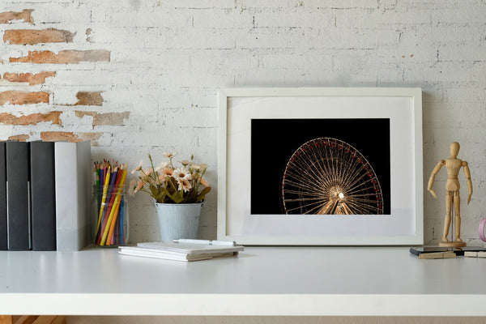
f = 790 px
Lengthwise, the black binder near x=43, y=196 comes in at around 24 cm.
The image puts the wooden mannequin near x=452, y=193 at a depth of 182 cm.
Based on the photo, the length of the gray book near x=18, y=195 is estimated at 24 cm.
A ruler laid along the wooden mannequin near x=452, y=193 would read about 23 cm.
